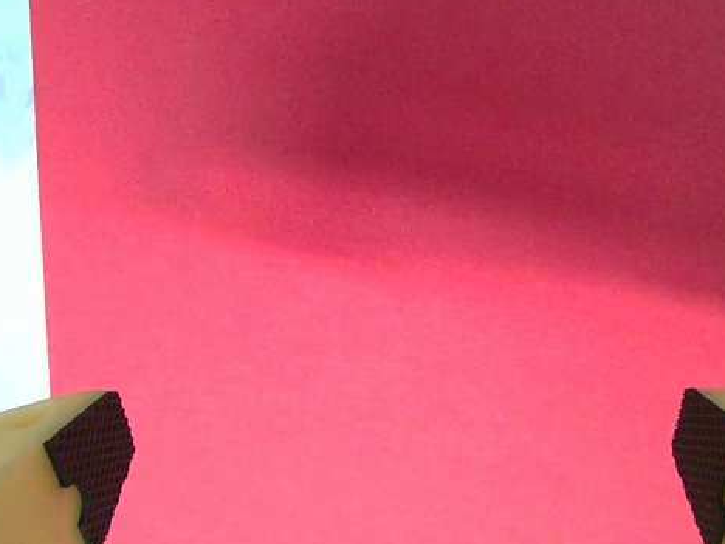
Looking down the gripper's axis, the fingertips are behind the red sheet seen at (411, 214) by 4.1 centimeters.
